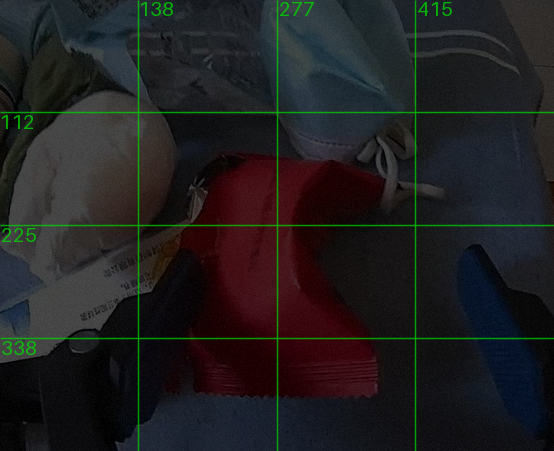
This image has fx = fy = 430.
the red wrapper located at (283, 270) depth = 99 millimeters.
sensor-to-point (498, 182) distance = 146 millimeters.
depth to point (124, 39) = 119 millimeters.
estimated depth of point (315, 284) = 101 millimeters.
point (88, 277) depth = 125 millimeters.
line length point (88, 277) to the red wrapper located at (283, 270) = 66 millimeters.
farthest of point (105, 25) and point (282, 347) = Point (105, 25).
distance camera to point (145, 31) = 121 millimeters.
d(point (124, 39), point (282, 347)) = 99 millimeters.
